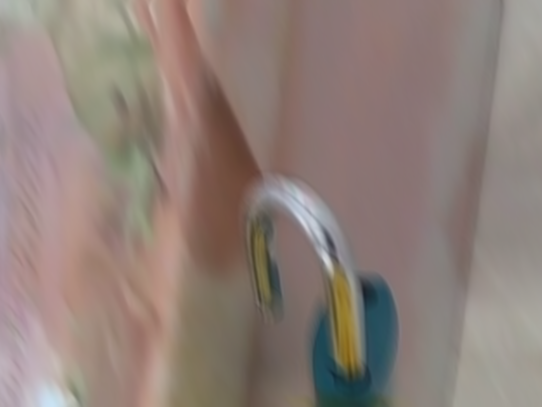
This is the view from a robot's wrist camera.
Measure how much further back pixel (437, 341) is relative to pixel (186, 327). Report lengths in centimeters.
5.4 cm
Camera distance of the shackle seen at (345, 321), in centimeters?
8.7 cm
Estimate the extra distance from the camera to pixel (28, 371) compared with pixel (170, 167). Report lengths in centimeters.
2.7 cm
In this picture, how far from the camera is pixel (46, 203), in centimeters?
12.9 cm
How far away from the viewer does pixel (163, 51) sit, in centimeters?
10.7 cm
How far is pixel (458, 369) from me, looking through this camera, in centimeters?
15.9 cm
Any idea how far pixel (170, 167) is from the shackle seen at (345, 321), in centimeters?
3.5 cm
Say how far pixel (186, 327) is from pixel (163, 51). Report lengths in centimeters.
4.2 cm
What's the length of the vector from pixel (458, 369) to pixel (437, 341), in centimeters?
1.1 cm
